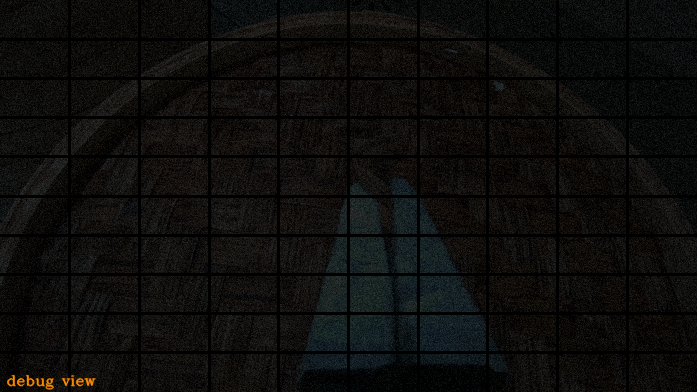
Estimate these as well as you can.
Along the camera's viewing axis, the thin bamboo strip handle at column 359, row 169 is 14.4 cm out.
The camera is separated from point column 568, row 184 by 16.3 cm.
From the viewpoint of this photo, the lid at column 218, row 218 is 14.4 cm away.
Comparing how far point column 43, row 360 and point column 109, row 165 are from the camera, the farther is point column 109, row 165.
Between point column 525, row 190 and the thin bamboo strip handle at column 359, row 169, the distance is 7.7 cm.
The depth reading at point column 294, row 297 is 13.2 cm.
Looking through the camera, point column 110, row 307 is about 12.8 cm away.
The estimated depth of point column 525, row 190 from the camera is 15.9 cm.
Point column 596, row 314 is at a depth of 13.5 cm.
